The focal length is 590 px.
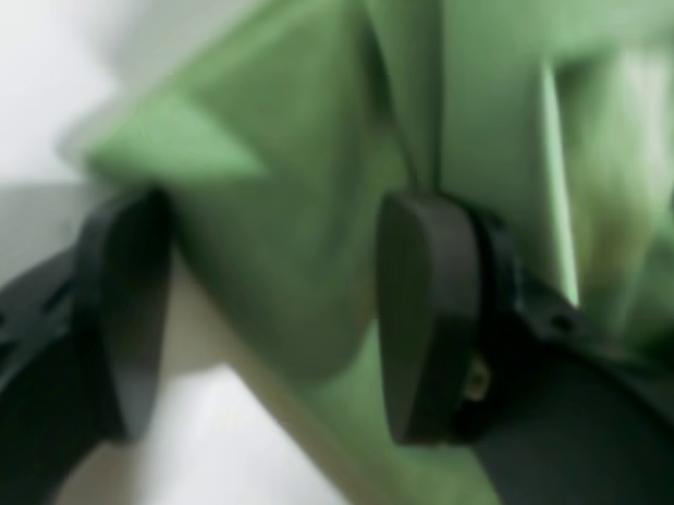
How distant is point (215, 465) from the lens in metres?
0.125

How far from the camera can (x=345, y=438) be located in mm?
142

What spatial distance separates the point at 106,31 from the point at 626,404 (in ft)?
0.356

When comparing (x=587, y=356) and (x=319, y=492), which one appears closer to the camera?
(x=587, y=356)

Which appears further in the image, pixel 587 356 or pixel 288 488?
pixel 288 488

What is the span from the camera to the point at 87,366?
0.270 feet

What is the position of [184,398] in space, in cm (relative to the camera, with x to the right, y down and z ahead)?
(-3.2, 3.1, 12.3)

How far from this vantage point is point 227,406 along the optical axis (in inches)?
5.04

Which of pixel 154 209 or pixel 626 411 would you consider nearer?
pixel 626 411

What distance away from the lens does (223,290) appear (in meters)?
0.128

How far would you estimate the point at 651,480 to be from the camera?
0.065m

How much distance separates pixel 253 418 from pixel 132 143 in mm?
65

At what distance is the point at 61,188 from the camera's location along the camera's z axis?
107 mm

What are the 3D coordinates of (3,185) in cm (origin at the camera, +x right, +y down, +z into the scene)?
(-5.9, -1.2, 10.1)

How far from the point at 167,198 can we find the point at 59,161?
0.021 meters

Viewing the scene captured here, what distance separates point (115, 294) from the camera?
8.6cm

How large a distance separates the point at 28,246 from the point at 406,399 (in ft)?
0.235

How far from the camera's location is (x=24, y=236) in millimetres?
103

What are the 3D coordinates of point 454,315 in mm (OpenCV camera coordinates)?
(16, 9, 85)

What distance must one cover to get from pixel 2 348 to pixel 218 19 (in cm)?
8.6
